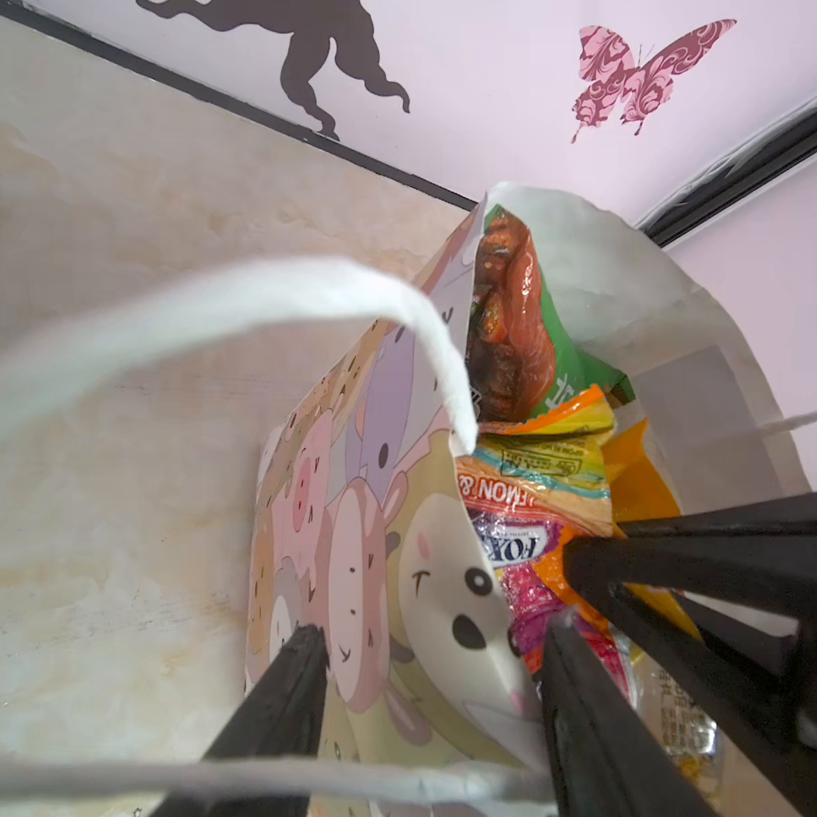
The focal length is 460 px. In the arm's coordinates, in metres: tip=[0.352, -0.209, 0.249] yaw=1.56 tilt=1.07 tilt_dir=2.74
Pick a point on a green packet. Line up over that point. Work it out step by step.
Green packet: at (527, 367)
Spot straight below the gripper: (188, 647)
Error right in the image ≈ 0.044 m
Error up in the image ≈ 0.079 m
Image right, in the arm's axes = (cos(yaw), sin(yaw)) = (cos(1.56), sin(1.56)) = (0.011, 1.000)
Image up, in the arm's axes = (-sin(yaw), cos(yaw)) = (-1.000, 0.011)
Move = error right × image right + error up × image up = 0.044 × (0.011, 1.000) + 0.079 × (-1.000, 0.011) = (-0.079, 0.045) m
Target = tip + move = (0.352, -0.209) + (-0.079, 0.045) = (0.273, -0.164) m
Length of the move = √((-0.079)² + 0.045²) = 0.091 m
Lined up before moving (within 0.02 m)? 0.091 ≥ 0.02, so no
